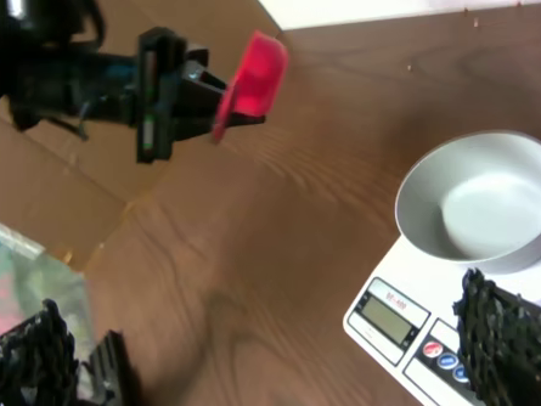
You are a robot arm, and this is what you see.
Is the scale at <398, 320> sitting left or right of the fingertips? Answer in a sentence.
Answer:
In this image, the scale at <398, 320> sits on the gripper's right.
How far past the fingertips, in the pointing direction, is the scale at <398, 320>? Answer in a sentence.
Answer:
Along the tool axis, the scale at <398, 320> sits beyond the tool tip by 19.8 cm.
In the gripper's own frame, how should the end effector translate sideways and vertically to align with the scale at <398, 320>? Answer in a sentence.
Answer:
In the gripper's frame, pointing the fingers straight at the scale at <398, 320> calls for a shift of 13.0 cm to the right and 18.4 cm down.
